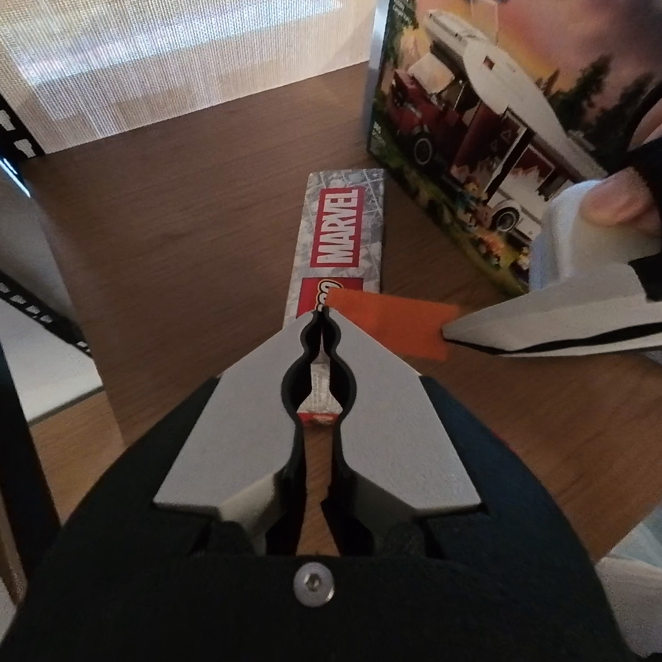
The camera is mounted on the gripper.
what is distance of the spot at column 205, row 248 to the camera
(A) 29.5 inches
(B) 6.4 inches
(C) 63.2 inches
(D) 13.7 inches
(D) 13.7 inches
The spot at column 243, row 106 or the spot at column 565, row 310: which one is farther away from the camera?
(A) the spot at column 565, row 310
(B) the spot at column 243, row 106
(B) the spot at column 243, row 106
Is the spot at column 240, row 423 less than 2 inches away from where the picture was taken?
(A) Yes
(B) No
(B) No
Quick one: the spot at column 180, row 468 nearer the lens than the spot at column 612, row 123?
(A) Yes
(B) No
(A) Yes
Depth of the spot at column 305, row 405 from the viewer?
(A) 16.6 inches
(B) 4.4 inches
(C) 8.6 inches
(D) 2.3 inches
(C) 8.6 inches
how far the spot at column 305, row 405 from the spot at column 243, row 106
(A) 16.5 inches
(B) 29.1 inches
(A) 16.5 inches
